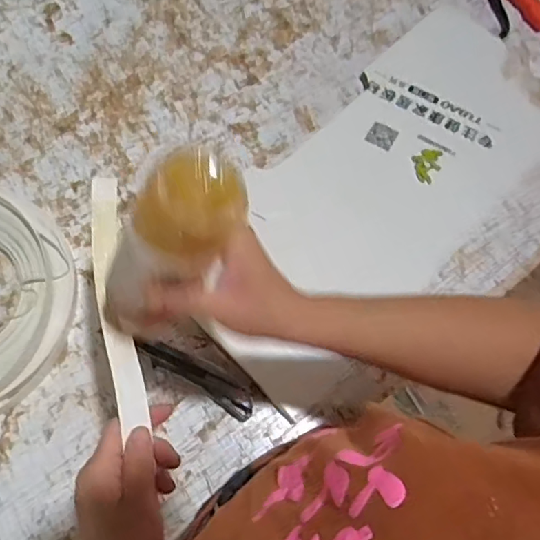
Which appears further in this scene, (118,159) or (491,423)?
(118,159)

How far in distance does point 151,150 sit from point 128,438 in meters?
0.422

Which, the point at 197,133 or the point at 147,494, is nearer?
the point at 147,494

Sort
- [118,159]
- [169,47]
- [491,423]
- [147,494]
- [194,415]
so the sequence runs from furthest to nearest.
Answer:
1. [169,47]
2. [118,159]
3. [194,415]
4. [491,423]
5. [147,494]

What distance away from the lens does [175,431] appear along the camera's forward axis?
57.4 cm

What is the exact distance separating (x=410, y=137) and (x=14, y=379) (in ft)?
1.852

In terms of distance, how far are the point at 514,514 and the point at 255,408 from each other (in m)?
0.382

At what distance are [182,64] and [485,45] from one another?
0.425m

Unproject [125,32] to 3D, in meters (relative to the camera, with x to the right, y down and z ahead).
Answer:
(-0.209, -0.343, 0.738)

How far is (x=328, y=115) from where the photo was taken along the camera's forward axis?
72.6 centimetres

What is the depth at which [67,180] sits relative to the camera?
657 millimetres

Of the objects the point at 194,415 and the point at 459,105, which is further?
the point at 459,105

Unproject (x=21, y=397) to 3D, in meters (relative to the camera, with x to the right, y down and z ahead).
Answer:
(-0.269, 0.138, 0.563)

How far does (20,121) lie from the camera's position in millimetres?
674

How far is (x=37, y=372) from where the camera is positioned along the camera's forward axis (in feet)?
1.880

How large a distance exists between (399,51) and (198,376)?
52.5 centimetres

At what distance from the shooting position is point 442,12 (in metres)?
0.780

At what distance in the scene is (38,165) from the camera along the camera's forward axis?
659mm

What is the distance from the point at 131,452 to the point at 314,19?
662 mm

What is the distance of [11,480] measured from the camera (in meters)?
0.539

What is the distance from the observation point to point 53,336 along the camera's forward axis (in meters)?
0.582

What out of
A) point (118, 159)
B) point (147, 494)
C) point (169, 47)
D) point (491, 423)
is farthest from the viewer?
point (169, 47)

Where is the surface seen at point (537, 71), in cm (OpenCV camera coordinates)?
(36.8, -27.6, 76.3)
